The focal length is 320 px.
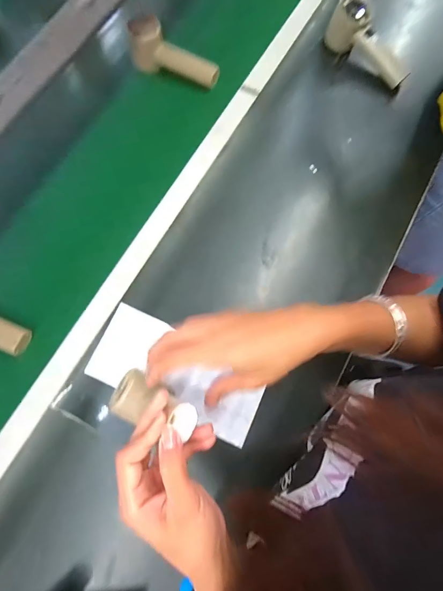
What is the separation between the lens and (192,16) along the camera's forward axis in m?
0.79

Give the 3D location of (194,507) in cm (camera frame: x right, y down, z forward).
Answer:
(-2.0, 15.5, 23.1)

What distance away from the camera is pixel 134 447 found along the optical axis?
245 millimetres

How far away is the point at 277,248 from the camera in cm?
50.8

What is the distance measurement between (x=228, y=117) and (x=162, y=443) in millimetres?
480

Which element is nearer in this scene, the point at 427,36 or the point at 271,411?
the point at 271,411

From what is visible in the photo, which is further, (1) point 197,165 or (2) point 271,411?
(1) point 197,165

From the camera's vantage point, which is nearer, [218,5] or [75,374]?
[75,374]

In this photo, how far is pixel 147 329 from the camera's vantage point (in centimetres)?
42.4

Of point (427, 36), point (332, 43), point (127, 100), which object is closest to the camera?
point (127, 100)

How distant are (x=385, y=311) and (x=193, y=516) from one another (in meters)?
0.24

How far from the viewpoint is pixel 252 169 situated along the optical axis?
494 millimetres

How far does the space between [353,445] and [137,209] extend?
435mm

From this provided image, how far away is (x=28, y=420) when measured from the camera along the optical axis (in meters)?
0.40

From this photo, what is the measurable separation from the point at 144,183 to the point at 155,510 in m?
0.44

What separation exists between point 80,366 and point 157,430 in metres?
0.21

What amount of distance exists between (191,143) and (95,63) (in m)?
0.18

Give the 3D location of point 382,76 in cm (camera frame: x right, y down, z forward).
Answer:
(26.5, -36.1, 52.1)

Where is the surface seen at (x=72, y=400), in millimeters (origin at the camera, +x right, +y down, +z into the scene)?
(-189, 134, 400)

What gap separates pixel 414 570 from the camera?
0.18 metres

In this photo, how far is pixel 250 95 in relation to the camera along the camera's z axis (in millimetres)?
514

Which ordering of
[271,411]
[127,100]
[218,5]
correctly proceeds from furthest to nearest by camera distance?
[218,5], [127,100], [271,411]

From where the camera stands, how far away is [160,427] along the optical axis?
0.25m
